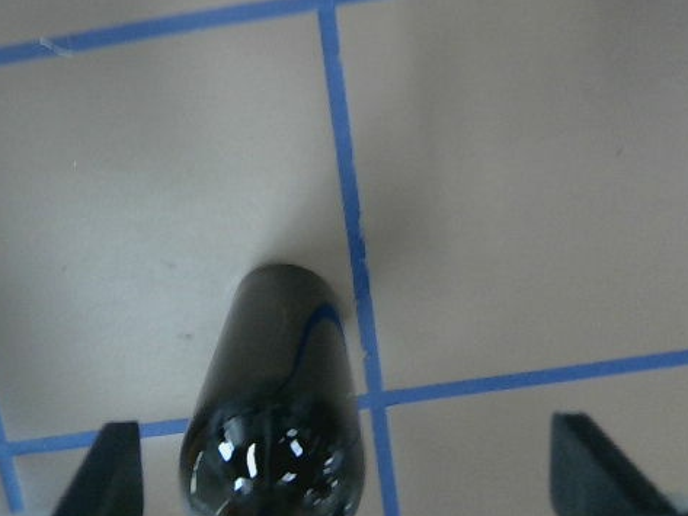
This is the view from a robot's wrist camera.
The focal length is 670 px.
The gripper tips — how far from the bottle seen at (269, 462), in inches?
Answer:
That's about 3.7 in.
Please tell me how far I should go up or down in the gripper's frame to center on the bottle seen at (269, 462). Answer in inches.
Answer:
Go 1.9 in down.
